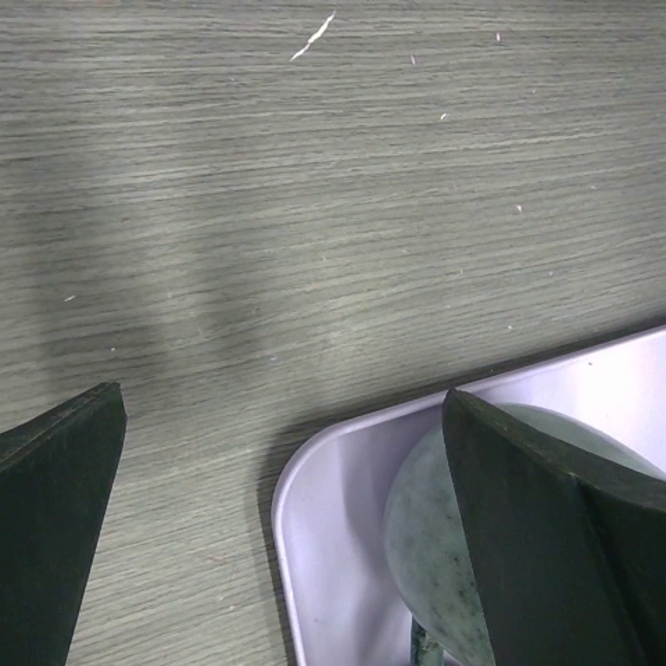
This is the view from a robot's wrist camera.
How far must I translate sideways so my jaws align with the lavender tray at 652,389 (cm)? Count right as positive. +19
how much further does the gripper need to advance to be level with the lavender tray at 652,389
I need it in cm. 7
